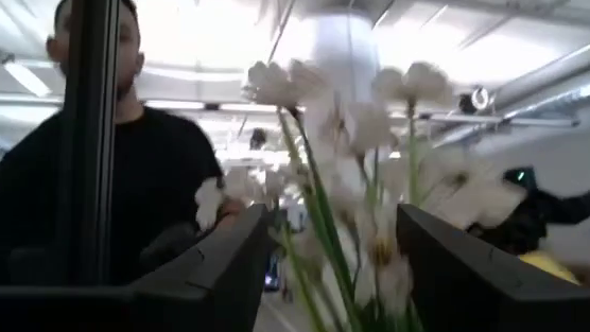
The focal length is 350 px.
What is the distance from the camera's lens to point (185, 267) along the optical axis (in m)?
0.066

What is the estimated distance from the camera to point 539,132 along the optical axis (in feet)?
15.084

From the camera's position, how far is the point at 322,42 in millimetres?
2908

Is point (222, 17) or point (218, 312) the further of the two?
point (222, 17)

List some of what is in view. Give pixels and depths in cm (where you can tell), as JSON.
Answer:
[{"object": "person", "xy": [120, 179], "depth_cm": 62.0}, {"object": "white blossoms", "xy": [347, 125]}]

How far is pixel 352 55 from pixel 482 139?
10.448ft

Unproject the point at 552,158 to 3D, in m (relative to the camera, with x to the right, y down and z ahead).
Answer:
(3.407, -0.099, 4.462)

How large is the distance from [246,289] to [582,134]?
221.50 inches

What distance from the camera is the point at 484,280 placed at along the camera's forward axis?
0.064 metres

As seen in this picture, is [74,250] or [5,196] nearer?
[74,250]

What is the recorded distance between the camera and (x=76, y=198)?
0.674 ft

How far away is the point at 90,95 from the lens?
219 mm

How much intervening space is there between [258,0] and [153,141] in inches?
104.72

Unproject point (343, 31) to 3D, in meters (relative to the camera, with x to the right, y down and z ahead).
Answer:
(0.406, -1.132, 2.869)

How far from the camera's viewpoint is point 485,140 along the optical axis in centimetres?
498.4

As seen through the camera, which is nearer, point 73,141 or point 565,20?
point 73,141

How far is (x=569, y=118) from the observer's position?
14.551ft

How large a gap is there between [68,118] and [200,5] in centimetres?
312.0
